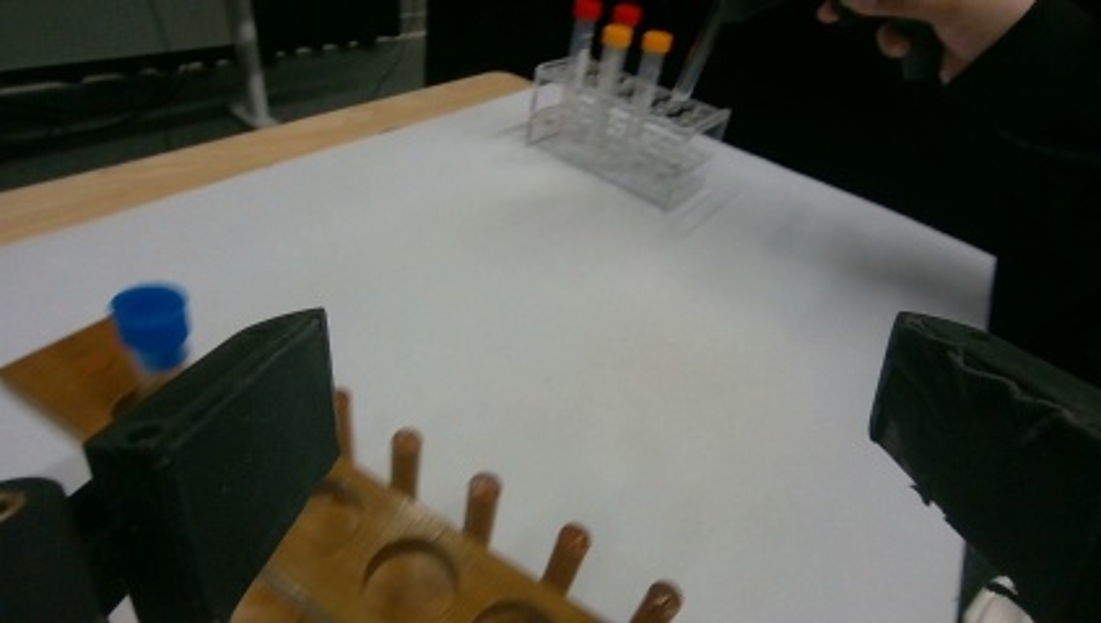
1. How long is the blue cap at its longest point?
0.8 in
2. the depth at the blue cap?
5.6 in
